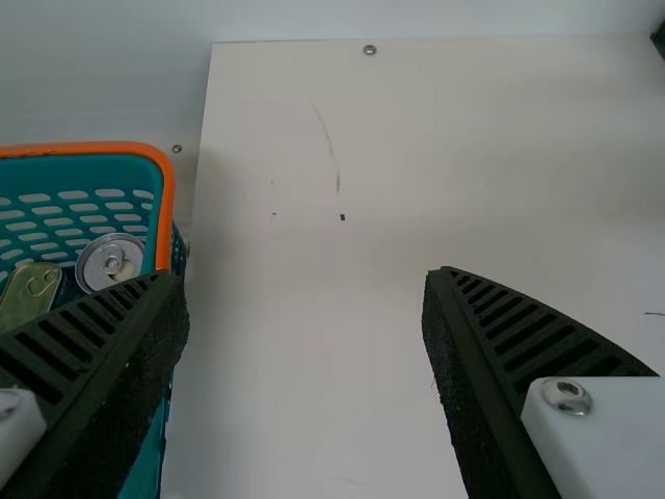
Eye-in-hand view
> In terms of distance from the camera, does the green can seen at <30, 293> exceed the silver can seen at <109, 262>?
yes
> Tell me how far into the scene the surface at <508, 434> sits, measured from the camera.
roughly 6.5cm
> From where the camera stands, is the surface at <92, 17> or the surface at <460, 314> closer?
the surface at <460, 314>
> what is distance of the surface at <638, 251> to the camera
roughly 33.5cm
> Tell me the distance from the viewpoint to the surface at <272, 119>.
roughly 39.3cm
> I want to know how far the surface at <318, 74> is from the camera.
roughly 41.9cm
